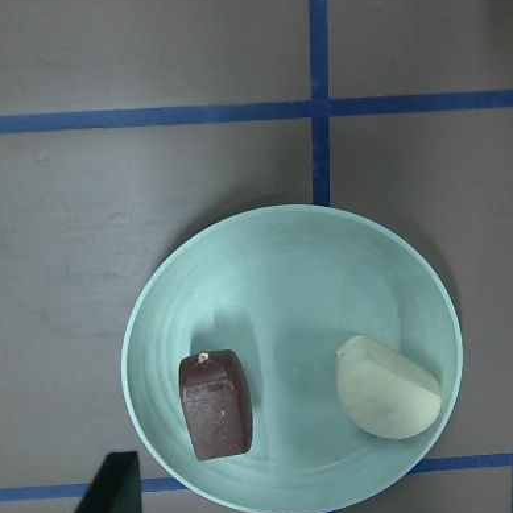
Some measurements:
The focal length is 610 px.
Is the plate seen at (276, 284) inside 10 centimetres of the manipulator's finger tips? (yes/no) no
